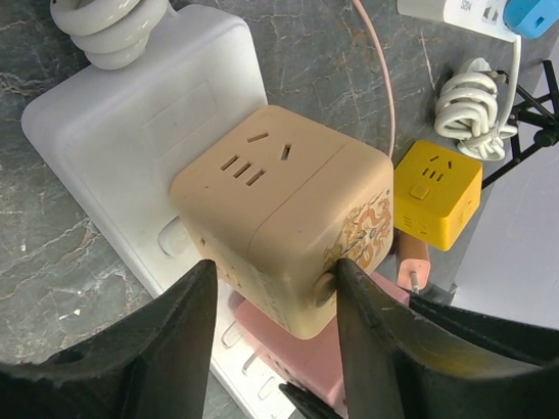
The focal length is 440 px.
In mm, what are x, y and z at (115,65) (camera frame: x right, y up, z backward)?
(-48, 43, -131)

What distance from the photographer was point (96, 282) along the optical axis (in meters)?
0.188

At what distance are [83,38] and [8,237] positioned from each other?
76 millimetres

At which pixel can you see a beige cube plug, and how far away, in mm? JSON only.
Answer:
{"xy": [288, 211], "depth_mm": 131}

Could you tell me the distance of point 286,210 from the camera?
5.19 inches

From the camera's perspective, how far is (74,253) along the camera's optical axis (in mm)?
174

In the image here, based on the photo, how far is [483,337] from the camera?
190mm

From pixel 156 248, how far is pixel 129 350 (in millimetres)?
89

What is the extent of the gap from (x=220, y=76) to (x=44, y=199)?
0.076 metres

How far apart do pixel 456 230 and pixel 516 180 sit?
406 mm

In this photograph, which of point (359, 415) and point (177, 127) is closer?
point (359, 415)

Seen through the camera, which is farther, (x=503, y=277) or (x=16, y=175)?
(x=503, y=277)

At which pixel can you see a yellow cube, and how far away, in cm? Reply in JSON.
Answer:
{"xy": [437, 192], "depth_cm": 34.2}

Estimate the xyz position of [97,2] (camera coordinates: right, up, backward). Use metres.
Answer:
(-0.047, 0.054, -0.114)

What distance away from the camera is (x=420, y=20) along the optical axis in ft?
0.961

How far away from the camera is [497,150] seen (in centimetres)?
45.2

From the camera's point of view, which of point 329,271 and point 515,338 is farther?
point 515,338

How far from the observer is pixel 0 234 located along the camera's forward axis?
149 mm

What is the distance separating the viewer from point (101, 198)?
13.6 cm
